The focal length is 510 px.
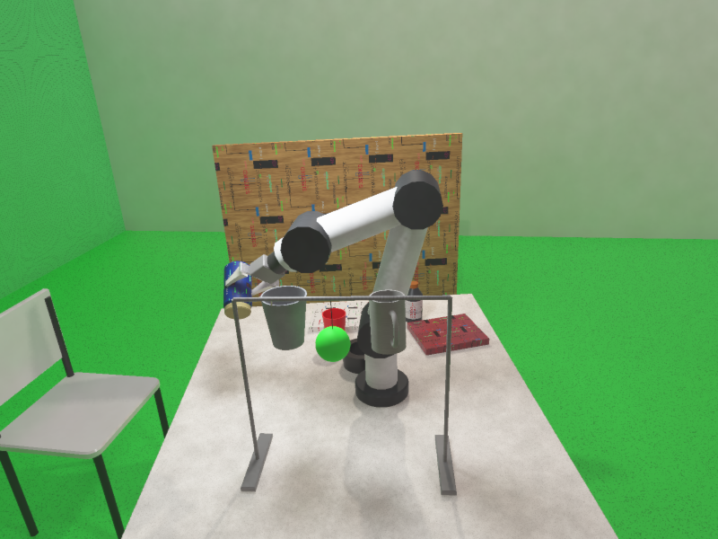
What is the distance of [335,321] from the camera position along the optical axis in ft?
4.77

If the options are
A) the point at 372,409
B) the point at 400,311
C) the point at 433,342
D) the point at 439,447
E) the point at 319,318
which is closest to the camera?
the point at 400,311

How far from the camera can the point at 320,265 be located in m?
1.06

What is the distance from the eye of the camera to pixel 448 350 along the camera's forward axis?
947mm

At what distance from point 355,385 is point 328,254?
1.305 feet

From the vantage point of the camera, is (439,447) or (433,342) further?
(433,342)

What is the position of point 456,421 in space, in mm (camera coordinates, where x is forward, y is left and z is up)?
(1182, -227, -354)

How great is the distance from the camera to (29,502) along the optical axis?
82.16 inches

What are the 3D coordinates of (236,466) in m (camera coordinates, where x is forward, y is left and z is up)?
(1.079, 0.260, -0.418)

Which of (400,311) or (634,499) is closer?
(400,311)

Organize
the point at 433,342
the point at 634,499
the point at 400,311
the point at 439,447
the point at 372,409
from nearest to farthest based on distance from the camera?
the point at 400,311, the point at 439,447, the point at 372,409, the point at 433,342, the point at 634,499

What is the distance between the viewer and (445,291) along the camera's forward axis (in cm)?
209.0

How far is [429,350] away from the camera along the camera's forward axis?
144.2 cm

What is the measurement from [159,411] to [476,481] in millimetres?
1517

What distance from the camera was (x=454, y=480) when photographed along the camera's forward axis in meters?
1.01

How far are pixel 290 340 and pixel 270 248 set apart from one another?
3.440 ft

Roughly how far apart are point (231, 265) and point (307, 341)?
0.42 metres

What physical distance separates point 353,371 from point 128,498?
4.409 ft

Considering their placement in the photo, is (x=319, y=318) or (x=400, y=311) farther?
(x=319, y=318)

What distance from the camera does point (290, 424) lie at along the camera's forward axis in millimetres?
1197

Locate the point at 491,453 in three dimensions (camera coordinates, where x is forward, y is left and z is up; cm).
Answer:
(108.5, -28.3, -39.2)

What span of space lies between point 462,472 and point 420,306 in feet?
2.10

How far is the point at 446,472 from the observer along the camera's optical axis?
1025 millimetres
